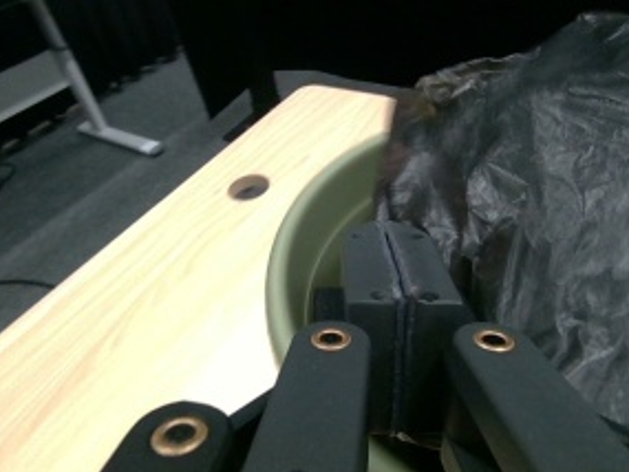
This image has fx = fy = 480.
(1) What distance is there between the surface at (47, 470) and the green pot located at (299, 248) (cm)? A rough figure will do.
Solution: 29 cm
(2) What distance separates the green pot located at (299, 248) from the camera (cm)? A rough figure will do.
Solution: 21 cm
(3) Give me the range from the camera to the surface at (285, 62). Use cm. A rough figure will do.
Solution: 185 cm
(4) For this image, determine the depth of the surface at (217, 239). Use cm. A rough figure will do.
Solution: 51 cm
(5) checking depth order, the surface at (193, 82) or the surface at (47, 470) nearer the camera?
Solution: the surface at (47, 470)
